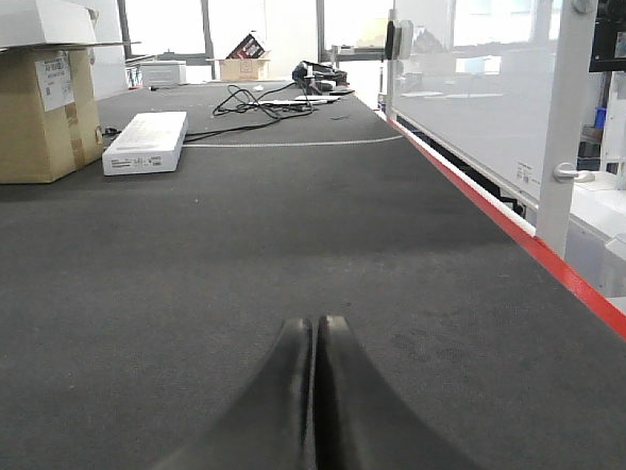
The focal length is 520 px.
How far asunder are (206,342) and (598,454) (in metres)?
0.311

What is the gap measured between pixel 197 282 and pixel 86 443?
258mm

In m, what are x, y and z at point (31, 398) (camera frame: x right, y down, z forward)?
(-0.210, 0.122, 0.399)

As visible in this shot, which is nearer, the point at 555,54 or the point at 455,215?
the point at 555,54

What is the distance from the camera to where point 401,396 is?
403 millimetres

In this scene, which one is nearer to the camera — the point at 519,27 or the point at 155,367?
the point at 155,367

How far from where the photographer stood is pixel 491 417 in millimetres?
366

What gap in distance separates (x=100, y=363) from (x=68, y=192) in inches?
22.88

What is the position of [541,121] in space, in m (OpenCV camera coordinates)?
(0.293, -0.145, 0.674)

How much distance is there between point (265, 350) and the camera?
46.1cm

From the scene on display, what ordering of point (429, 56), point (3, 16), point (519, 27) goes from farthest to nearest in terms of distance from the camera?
1. point (429, 56)
2. point (3, 16)
3. point (519, 27)

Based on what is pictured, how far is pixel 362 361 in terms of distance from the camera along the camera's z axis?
7.7 cm

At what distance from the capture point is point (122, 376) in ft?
1.413

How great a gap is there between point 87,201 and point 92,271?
0.315 metres

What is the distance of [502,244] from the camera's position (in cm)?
65.9

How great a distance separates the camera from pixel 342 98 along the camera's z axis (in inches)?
88.06

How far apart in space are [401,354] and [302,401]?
384mm

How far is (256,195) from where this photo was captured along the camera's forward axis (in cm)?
90.7

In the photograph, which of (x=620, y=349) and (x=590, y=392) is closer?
(x=590, y=392)

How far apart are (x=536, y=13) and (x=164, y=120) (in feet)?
3.212

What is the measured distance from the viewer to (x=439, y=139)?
1.171 meters

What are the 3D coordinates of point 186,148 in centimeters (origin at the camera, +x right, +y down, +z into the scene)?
(-31.2, -21.5, 129.9)

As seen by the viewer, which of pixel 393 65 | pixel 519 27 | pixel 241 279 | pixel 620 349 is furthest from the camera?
pixel 393 65
